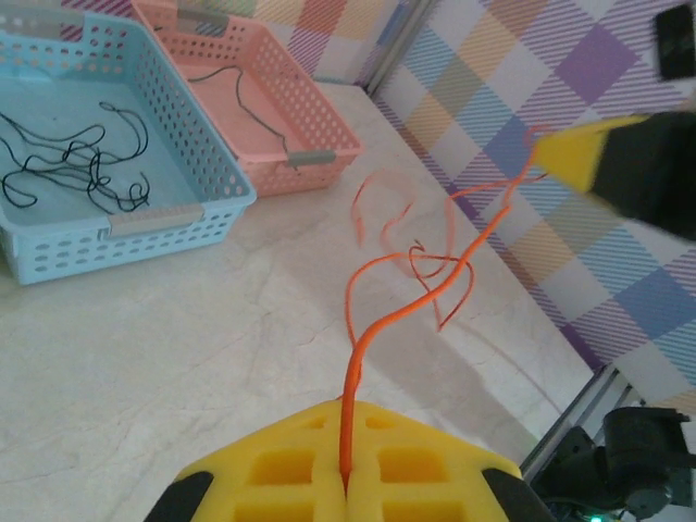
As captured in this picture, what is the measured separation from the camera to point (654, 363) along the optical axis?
68.7 centimetres

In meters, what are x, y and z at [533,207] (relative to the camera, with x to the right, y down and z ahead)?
(0.351, -0.101, 0.778)

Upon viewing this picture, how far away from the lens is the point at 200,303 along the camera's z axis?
0.42m

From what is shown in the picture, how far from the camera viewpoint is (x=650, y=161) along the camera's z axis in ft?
0.77

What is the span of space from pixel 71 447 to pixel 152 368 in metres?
0.08

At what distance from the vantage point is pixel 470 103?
82.4 centimetres

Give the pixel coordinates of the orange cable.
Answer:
(356, 370)

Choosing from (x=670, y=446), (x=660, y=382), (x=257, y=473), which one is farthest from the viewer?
(x=660, y=382)

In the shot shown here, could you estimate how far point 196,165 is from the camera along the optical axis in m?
0.48

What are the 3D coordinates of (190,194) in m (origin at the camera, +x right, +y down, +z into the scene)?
(-0.173, -0.078, 0.489)

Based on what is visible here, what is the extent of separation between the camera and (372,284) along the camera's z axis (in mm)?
554

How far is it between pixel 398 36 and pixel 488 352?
2.167ft

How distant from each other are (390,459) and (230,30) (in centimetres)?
70.7

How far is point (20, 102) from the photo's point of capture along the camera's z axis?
44.9 centimetres

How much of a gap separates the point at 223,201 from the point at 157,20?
341 millimetres

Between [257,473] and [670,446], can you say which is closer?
[257,473]

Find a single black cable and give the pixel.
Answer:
[240, 102]

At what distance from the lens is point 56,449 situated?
29.4cm

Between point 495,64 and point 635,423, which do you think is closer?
point 635,423
